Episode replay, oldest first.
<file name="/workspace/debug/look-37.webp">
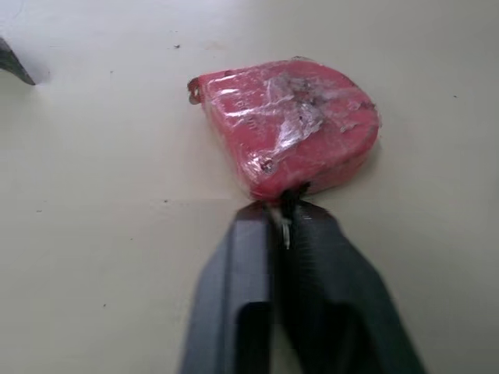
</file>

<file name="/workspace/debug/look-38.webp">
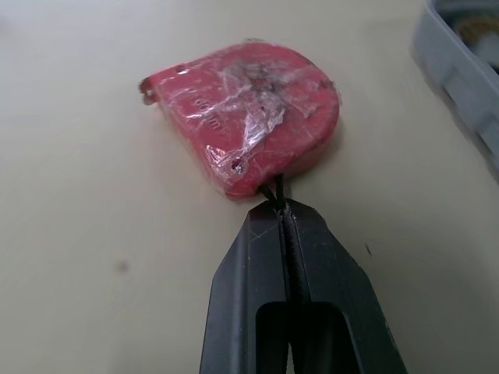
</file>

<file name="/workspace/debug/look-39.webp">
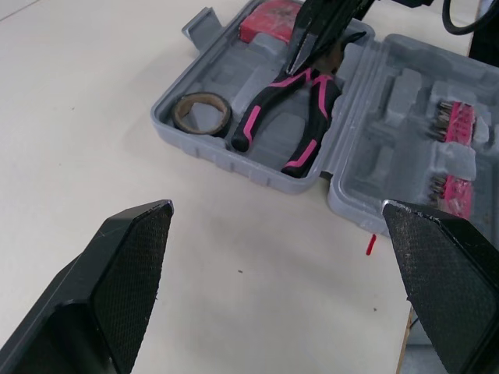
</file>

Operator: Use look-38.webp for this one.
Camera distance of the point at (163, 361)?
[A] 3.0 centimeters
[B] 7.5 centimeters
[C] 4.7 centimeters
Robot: [B] 7.5 centimeters
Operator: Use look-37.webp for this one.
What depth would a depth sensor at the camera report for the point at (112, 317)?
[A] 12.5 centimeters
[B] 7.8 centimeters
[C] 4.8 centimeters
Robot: [B] 7.8 centimeters
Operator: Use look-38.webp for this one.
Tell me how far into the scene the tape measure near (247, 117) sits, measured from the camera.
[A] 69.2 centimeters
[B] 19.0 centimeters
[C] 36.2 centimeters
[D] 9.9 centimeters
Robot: [D] 9.9 centimeters
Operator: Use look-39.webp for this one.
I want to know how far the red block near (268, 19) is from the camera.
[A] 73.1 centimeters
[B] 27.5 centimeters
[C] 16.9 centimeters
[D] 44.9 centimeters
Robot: [B] 27.5 centimeters
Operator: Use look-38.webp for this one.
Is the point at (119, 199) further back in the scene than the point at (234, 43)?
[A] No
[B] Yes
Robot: [A] No
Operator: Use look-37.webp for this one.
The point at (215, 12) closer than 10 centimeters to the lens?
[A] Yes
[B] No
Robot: [B] No
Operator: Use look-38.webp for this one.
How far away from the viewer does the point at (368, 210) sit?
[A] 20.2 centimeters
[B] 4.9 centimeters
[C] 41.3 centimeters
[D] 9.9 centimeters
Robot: [D] 9.9 centimeters
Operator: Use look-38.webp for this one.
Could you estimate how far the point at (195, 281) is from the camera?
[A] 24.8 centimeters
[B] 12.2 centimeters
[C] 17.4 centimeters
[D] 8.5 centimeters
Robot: [D] 8.5 centimeters
